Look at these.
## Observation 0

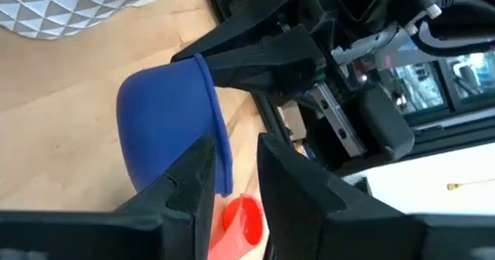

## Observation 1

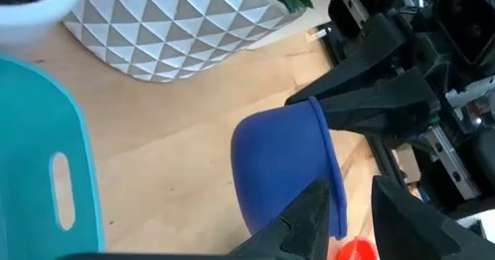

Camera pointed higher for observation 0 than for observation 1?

No

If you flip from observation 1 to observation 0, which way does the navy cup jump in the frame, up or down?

Up

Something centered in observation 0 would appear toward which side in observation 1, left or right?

Right

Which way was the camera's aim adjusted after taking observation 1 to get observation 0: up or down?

Down

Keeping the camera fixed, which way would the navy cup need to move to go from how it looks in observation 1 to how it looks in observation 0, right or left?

Left

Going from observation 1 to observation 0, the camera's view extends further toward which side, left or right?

Right

